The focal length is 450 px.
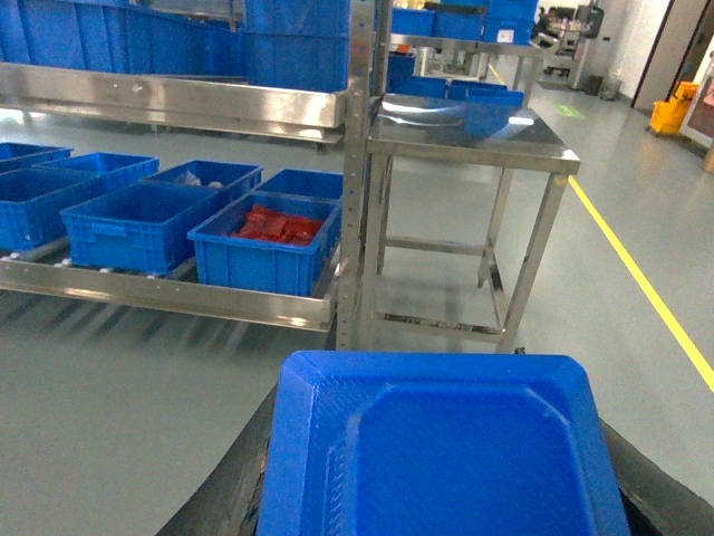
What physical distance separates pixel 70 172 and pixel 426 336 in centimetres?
147.3

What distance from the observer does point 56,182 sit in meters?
1.689

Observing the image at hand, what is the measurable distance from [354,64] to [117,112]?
549 mm

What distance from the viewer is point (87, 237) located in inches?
51.50

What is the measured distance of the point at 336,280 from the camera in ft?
4.493

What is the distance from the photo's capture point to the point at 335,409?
0.213 feet

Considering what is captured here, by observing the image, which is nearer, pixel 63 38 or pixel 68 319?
pixel 63 38

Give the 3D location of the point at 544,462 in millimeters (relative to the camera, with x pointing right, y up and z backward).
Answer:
(25, -26, -63)

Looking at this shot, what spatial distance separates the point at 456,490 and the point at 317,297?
1.237 meters

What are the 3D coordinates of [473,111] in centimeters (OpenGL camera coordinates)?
(36.0, 57.2, -153.4)

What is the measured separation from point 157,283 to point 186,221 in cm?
22.7

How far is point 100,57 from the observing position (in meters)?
1.028

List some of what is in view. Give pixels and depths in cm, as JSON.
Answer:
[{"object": "empty-looking blue bin", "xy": [140, 223], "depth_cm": 126.9}]

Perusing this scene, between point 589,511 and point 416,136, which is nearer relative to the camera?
point 589,511

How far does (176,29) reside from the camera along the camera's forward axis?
4.018 feet

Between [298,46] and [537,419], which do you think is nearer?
[537,419]

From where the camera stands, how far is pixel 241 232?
58.76 inches

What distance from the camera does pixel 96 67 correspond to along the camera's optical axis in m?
1.038
